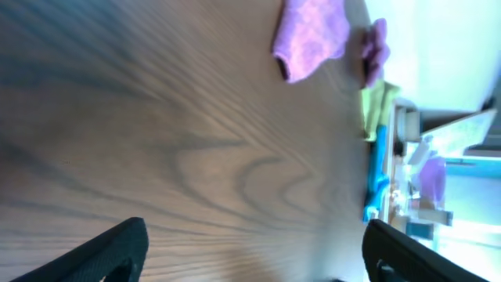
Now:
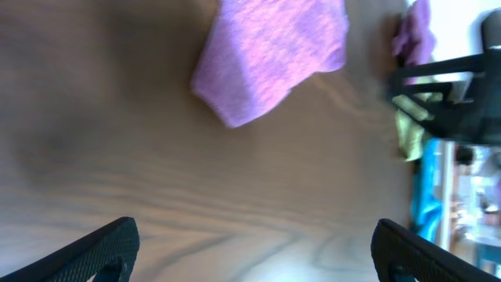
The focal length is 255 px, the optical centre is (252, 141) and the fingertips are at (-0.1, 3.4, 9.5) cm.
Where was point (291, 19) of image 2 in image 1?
[324, 16]
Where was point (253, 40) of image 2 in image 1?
[306, 26]
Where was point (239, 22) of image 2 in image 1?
[300, 13]
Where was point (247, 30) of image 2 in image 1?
[304, 19]
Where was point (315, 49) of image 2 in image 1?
[336, 39]
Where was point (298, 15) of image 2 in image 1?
[327, 14]
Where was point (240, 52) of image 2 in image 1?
[300, 33]
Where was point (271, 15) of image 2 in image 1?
[314, 12]
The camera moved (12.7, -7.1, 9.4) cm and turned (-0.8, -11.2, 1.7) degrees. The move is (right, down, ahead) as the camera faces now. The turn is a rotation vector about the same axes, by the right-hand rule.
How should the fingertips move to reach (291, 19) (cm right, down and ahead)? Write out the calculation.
Same point in image 1: (324, 16)
Lens distortion: small
Corrected for the turn = (324, 16) rotated by (0.8, 11.2, -1.7) degrees = (378, -2)
Parallax in x = 378 - 291 = 87 px
Pixels from centre = 378 - 252 = 126 px
Depth = (focal length * move right - pixels from centre * move ahead) / parallax = (255 * 12.7 - 126 * 9.4) / 87 = (3238.5 - 1184.4) / 87 = 2054.1 / 87 = 23.6 cm
Right of the camera ≈ 3.6 cm
Down from the camera ≈ -11.5 cm
Offset = (right, down, depth) - fingertips = (3.6, -11.5, 23.6) - (-0.1, 3.4, 9.5) = (3.7, -14.9, 14.1) cm
If I closed now, would that point be between the fingertips? no
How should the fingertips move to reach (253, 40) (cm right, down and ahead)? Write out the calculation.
Same point in image 1: (306, 26)
Lens distortion: small
Corrected for the turn = (306, 26) rotated by (0.8, 11.2, -1.7) degrees = (358, 12)
Parallax in x = 358 - 253 = 105 px
Pixels from centre = 358 - 252 = 106 px
Depth = (focal length * move right - pixels from centre * move ahead) / parallax = (255 * 12.7 - 106 * 9.4) / 105 = (3238.5 - 996.4) / 105 = 2242.1 / 105 = 21.4 cm
Right of the camera = (x - centre x) * depth / focal length = (253 - 252) * 21.4 / 255 = 0.1 cm
Down from the camera = (y - centre y) * depth / focal length = (40 - 141) * 21.4 / 255 = -8.5 cm
Offset = (right, down, depth) - fingertips = (0.1, -8.5, 21.4) - (-0.1, 3.4, 9.5) = (0.2, -11.9, 11.9) cm
If I closed now, would that point be between the fingertips? no
